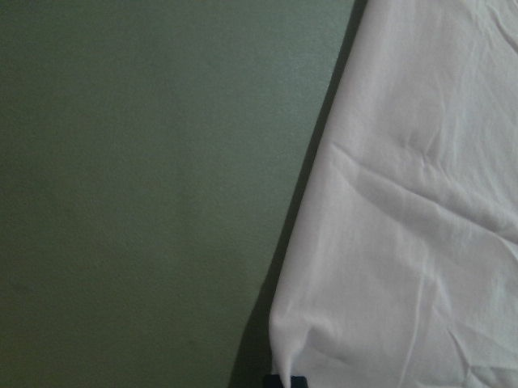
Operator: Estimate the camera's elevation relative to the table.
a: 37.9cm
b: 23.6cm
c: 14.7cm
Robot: c: 14.7cm
